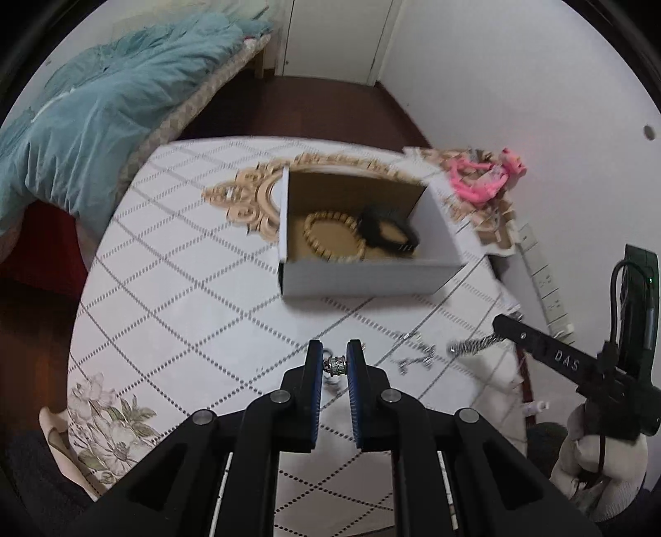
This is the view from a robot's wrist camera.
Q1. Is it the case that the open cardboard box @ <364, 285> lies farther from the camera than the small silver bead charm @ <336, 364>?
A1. yep

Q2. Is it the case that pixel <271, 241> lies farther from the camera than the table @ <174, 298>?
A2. yep

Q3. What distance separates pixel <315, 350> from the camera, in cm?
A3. approx. 11 centimetres

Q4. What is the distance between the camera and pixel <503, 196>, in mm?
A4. approx. 761 millimetres

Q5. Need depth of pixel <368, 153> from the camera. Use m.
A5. approx. 0.42 metres

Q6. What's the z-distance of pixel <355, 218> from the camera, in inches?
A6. approx. 13 inches

